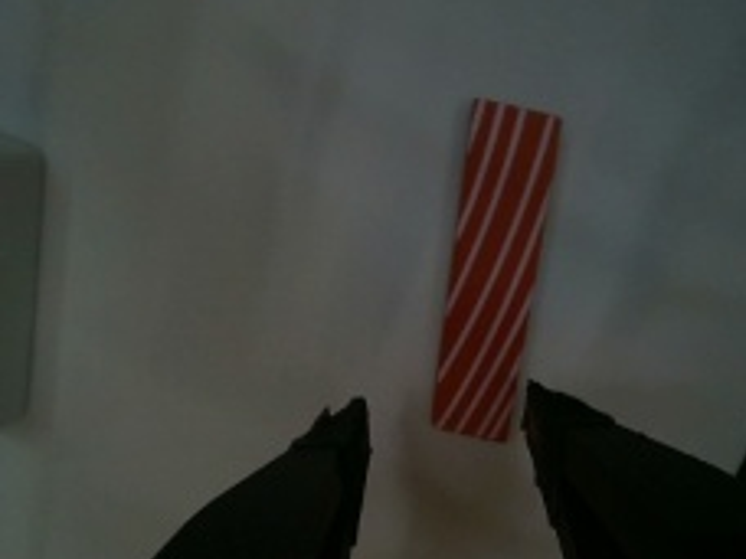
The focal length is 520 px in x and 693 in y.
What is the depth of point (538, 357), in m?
0.16
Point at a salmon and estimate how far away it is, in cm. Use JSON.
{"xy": [508, 266], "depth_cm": 15.4}
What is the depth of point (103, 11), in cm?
14.8
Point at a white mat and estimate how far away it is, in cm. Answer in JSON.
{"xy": [230, 135], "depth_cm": 15.4}
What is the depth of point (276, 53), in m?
0.15
